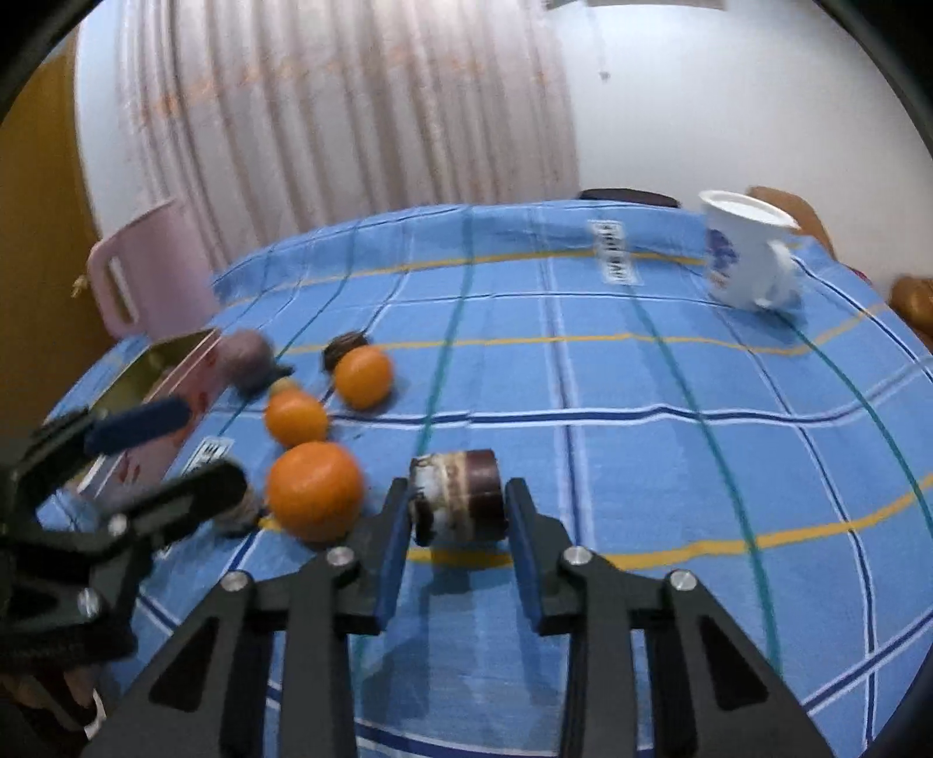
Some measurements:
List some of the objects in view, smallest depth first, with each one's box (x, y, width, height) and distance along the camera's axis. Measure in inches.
- dark brown round object: [409, 450, 98, 96], 4.3 in
- orange fruit: [266, 442, 98, 101], 5.3 in
- orange fruit: [264, 389, 65, 58], 7.3 in
- orange fruit: [333, 345, 61, 65], 8.1 in
- dark brown round object: [322, 331, 48, 43], 9.1 in
- dark brown round object: [217, 329, 61, 66], 9.3 in
- brown chair: [578, 188, 103, 20], 64.1 in

